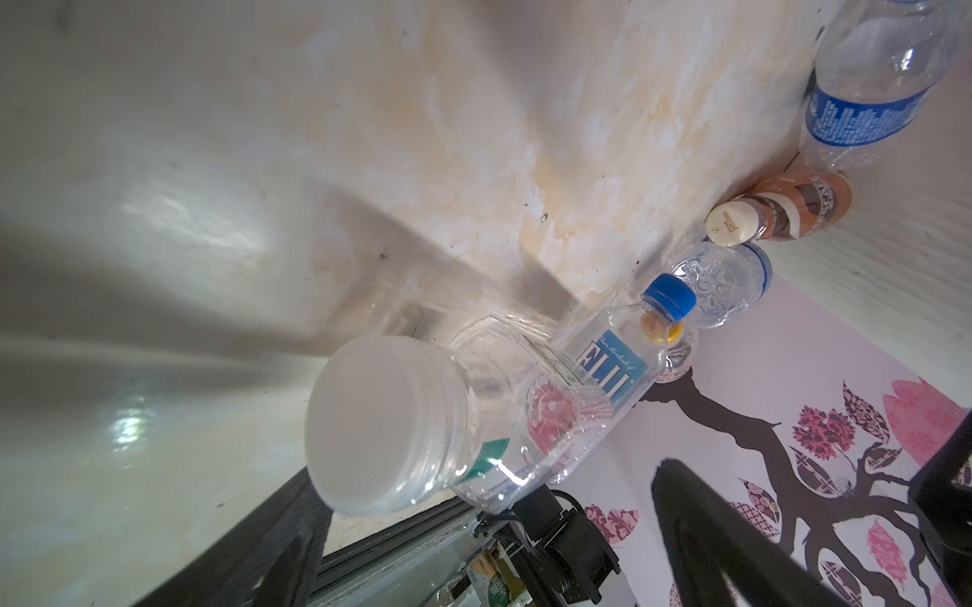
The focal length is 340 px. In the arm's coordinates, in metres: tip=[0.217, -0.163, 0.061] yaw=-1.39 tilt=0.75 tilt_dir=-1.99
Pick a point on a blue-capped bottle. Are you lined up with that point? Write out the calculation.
Blue-capped bottle: pixel (619, 346)
Where the gripper would land if lowered straight down: (474, 463)
Offset right in the image ≈ 0.137 m
Offset up in the image ≈ -0.102 m (as if seen from straight overhead; perspective puts the point's pixel above the landing spot)
Image right, in the arm's axes = (cos(yaw), sin(yaw)) = (cos(-1.39), sin(-1.39)) = (0.180, -0.984)
Image up, in the arm's axes = (-sin(yaw), cos(yaw)) = (0.984, 0.180)
Move = offset right × image right + offset up × image up = 0.137 × (0.180, -0.984) + (-0.102) × (0.984, 0.180) = (-0.076, -0.153) m
Goal = tip + move = (0.217, -0.163) + (-0.076, -0.153) = (0.141, -0.316) m
Distance to move = √((-0.076)² + (-0.153)²) = 0.171 m
Lined up (within 0.02 m)? 0.171 ≥ 0.02, so no
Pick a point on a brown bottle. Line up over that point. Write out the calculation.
Brown bottle: pixel (798, 203)
Where the gripper would land if lowered straight down: (474, 463)
Offset right in the image ≈ 0.324 m
Offset up in the image ≈ -0.060 m (as if seen from straight overhead; perspective puts the point's pixel above the landing spot)
Image right, in the arm's axes = (cos(yaw), sin(yaw)) = (cos(-1.39), sin(-1.39)) = (0.180, -0.984)
Image up, in the arm's axes = (-sin(yaw), cos(yaw)) = (0.984, 0.180)
Move = offset right × image right + offset up × image up = 0.324 × (0.180, -0.984) + (-0.060) × (0.984, 0.180) = (-0.001, -0.330) m
Goal = tip + move = (0.217, -0.163) + (-0.001, -0.330) = (0.216, -0.493) m
Distance to move = √((-0.001)² + (-0.330)²) = 0.330 m
Already lined up (within 0.02 m)? 0.330 ≥ 0.02, so no
